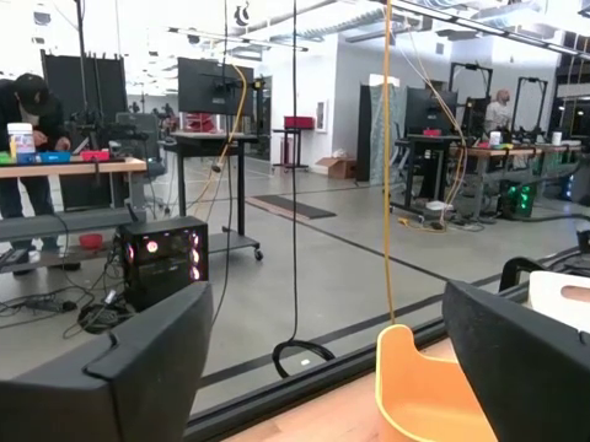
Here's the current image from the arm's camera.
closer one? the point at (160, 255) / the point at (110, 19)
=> The point at (160, 255).
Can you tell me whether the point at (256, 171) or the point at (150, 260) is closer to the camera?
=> The point at (150, 260).
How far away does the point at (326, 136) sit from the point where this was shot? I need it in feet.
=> Around 17.0 feet.
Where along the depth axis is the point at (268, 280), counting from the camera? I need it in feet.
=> Around 8.1 feet.
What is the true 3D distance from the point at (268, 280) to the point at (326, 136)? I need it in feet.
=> Around 10.3 feet.
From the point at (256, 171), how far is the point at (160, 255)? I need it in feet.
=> Around 10.7 feet.
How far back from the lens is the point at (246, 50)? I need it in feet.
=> Around 15.5 feet.
